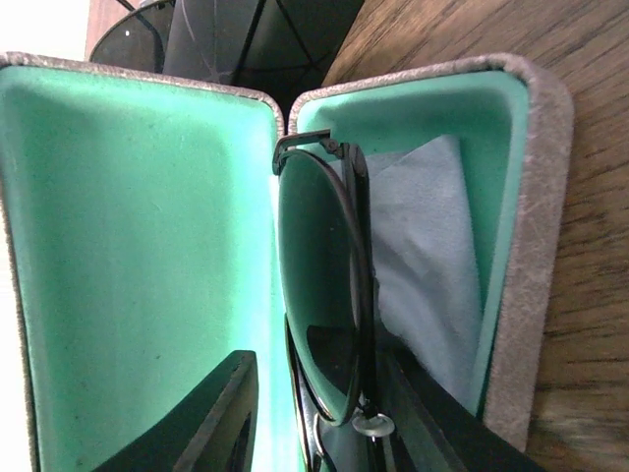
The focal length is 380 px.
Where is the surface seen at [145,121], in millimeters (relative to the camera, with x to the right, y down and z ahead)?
(-37, -25, 84)

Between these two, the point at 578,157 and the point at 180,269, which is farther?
the point at 180,269

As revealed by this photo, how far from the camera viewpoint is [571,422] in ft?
0.233

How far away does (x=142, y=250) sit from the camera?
0.088 meters

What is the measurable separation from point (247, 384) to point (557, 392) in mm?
64

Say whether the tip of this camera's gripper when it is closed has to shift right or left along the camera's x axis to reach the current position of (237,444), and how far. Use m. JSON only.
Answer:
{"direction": "left", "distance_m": 0.018}

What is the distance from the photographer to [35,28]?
1.649 feet

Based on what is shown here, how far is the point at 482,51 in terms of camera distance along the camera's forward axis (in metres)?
0.079

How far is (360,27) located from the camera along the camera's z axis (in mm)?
105

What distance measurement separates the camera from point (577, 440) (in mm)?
71

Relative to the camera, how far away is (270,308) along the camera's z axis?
0.108 meters

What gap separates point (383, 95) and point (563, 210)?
0.042 m

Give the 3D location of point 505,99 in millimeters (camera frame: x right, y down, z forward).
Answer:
(33, -23, 65)

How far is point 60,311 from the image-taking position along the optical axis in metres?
0.077

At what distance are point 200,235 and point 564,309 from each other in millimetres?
81

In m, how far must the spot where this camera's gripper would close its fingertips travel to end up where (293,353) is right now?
0.011

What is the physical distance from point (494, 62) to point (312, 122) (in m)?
0.047

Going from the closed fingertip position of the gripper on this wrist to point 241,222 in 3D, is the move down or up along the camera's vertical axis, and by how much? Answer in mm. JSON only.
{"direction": "up", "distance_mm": 38}

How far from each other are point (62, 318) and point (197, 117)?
0.053 meters

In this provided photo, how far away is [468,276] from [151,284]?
0.232 ft

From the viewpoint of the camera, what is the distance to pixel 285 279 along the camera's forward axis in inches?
3.76

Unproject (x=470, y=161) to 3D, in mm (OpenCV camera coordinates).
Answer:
(31, -15, 76)

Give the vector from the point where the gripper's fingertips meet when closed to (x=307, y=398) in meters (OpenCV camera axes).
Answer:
(-0.003, 0.008, 0.004)

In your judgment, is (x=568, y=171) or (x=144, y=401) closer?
(x=568, y=171)

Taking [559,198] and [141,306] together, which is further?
[141,306]
